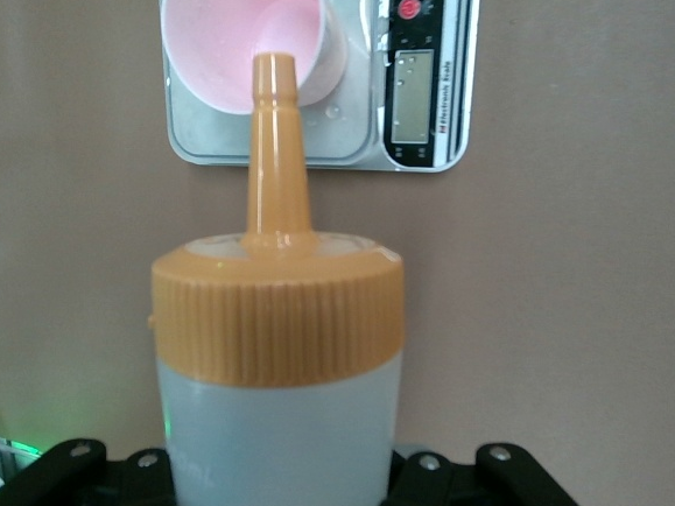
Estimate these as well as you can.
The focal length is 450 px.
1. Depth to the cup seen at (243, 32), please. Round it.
25 cm
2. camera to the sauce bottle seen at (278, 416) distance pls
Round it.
7 cm
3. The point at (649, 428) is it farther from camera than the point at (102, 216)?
no
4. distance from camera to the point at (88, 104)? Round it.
36 cm
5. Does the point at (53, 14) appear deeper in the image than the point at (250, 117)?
yes
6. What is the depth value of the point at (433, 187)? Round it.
30 cm
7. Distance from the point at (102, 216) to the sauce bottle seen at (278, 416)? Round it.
38 cm
